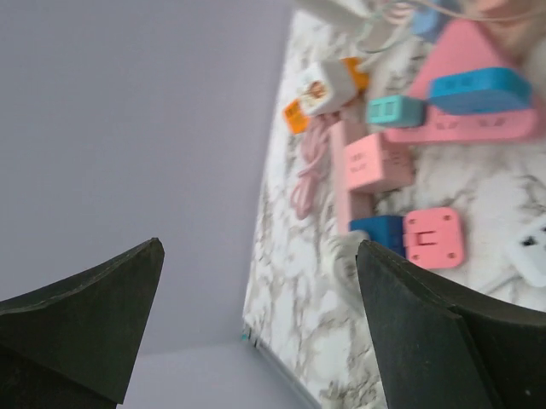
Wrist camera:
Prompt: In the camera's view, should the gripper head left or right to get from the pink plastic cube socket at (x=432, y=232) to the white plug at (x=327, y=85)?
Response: left

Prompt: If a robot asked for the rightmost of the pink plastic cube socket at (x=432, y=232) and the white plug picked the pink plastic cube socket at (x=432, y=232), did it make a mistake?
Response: no

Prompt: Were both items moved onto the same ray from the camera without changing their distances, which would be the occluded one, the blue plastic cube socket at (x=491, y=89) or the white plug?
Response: the white plug

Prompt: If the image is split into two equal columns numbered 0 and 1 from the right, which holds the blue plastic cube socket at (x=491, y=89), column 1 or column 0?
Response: column 0

